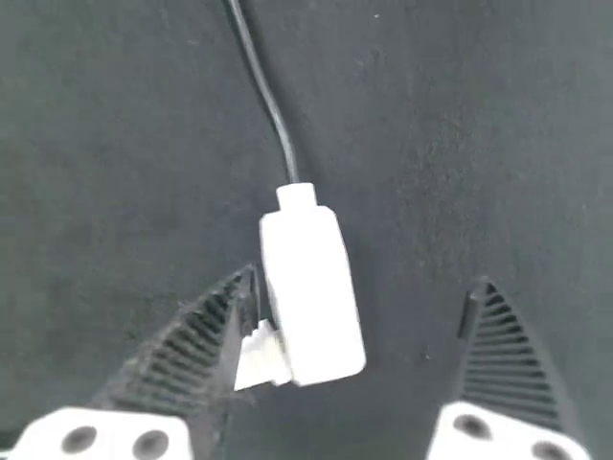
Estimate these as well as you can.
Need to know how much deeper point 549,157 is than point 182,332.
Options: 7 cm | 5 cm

7 cm

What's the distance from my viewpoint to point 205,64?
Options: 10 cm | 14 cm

14 cm

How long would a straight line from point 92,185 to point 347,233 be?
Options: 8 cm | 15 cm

8 cm

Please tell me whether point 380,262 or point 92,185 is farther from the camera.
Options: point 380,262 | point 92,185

point 380,262

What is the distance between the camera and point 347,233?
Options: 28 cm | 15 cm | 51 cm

15 cm

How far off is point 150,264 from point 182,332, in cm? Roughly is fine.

5 cm

